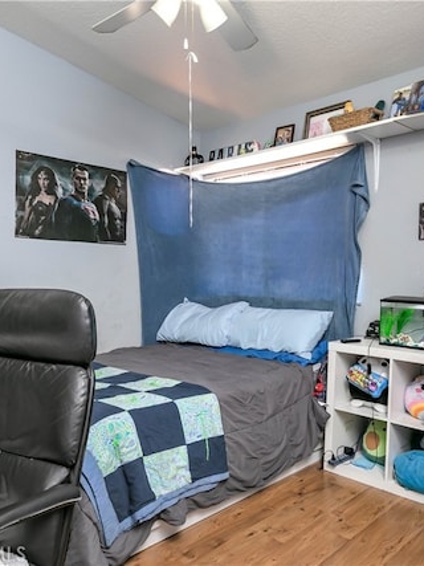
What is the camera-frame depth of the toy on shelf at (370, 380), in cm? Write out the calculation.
Opposite edges: (346, 377), (389, 377)
True size across the line of sight ≈ 24.8 cm
Size in pixels = 389 − 346 = 43 px
Focal length ≈ 460 px
Depth = focal length × true size / size in pixels = 460 × 24.8 / 43 = 265.3 cm
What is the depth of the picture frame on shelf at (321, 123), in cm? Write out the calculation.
Opposite edges: (303, 138), (344, 103)
True size across the line of sight ≈ 39.2 cm
Size in pixels = √((344 − 303)² + (138 − 103)²) = 54 px
Depth = focal length × true size / size in pixels = 460 × 39.2 / 54 = 333.9 cm
